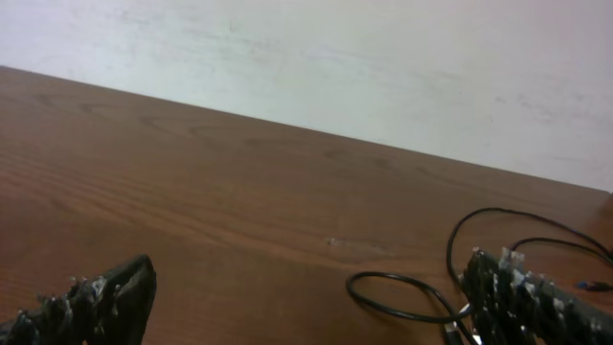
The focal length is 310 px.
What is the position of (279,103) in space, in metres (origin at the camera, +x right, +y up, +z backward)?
(-0.047, 0.132, -0.604)

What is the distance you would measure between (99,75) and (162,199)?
423 mm

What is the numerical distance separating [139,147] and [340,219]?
31.7 centimetres

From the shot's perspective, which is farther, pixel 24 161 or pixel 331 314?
pixel 24 161

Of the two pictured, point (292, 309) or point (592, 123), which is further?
point (592, 123)

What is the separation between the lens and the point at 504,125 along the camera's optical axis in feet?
1.869

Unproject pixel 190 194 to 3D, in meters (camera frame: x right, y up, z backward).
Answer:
(-0.142, -0.029, -0.390)

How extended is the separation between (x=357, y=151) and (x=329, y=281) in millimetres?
309

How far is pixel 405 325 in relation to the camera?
0.917 ft

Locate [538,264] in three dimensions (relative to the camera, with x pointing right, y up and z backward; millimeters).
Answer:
(291, -115, -381)

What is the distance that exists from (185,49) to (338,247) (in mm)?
466

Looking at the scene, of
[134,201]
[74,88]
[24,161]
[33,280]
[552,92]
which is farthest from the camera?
[74,88]

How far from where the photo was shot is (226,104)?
2.039ft

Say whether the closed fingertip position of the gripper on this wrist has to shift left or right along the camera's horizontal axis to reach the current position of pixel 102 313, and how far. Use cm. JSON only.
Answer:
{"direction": "left", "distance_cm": 4.8}

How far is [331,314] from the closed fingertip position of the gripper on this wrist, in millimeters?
206

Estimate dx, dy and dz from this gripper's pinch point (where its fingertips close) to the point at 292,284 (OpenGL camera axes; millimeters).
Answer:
(-10, -74, -204)

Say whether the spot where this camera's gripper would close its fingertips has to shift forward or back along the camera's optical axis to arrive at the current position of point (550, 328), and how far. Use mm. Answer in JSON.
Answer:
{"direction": "back", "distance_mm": 35}

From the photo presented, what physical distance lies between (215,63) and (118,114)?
19.5 cm

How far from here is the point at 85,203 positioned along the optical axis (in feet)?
1.133

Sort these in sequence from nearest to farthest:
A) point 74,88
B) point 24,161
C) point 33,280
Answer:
1. point 33,280
2. point 24,161
3. point 74,88

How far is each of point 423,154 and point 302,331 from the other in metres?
0.451

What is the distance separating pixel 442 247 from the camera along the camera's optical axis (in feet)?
1.243

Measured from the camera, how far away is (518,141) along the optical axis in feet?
1.902

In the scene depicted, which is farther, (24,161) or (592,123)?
(592,123)

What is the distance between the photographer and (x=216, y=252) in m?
0.316

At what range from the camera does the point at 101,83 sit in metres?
0.636

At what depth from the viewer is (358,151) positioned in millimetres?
572
